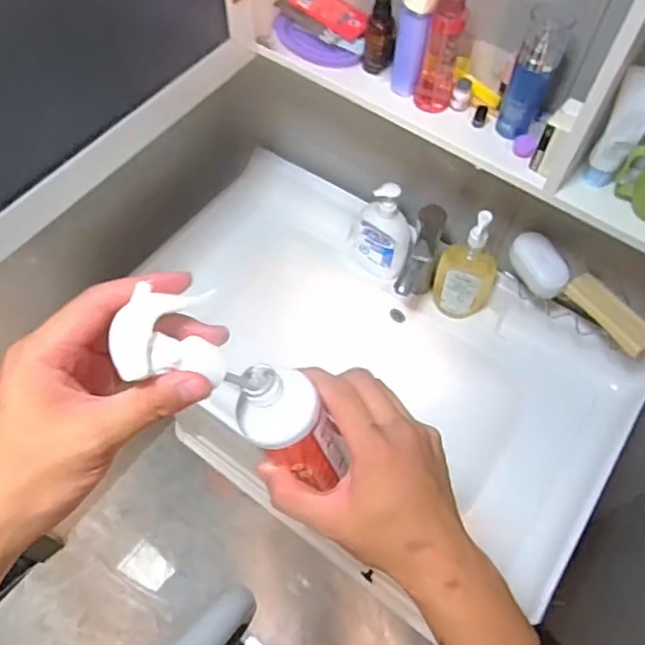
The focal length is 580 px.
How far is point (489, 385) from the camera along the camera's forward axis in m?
1.043

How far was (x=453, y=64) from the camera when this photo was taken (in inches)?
28.97

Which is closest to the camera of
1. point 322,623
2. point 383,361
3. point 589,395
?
point 589,395

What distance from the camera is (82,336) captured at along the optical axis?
298 mm

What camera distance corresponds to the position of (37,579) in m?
1.597

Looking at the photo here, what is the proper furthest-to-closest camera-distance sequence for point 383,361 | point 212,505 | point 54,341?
point 212,505 > point 383,361 > point 54,341

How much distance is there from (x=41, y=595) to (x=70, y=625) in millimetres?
120

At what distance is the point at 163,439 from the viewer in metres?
1.789

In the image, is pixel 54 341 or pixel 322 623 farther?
pixel 322 623

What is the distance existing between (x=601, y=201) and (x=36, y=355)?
0.668 meters

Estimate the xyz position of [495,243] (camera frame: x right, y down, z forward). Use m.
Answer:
(0.300, -0.136, 1.007)

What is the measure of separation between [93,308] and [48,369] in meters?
0.038

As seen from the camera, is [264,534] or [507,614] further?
[264,534]

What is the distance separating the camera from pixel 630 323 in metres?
0.878

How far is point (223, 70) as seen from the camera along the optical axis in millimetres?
801

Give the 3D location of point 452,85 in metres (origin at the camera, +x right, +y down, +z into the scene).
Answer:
(0.170, -0.308, 0.760)

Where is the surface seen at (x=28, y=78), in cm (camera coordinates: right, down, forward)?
(-34.5, -28.5, 68.1)

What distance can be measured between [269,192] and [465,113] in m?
0.466

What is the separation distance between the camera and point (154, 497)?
5.727ft

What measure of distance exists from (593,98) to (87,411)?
1.845 feet

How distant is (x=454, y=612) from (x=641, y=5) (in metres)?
0.519

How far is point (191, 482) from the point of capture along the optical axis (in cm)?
176.1
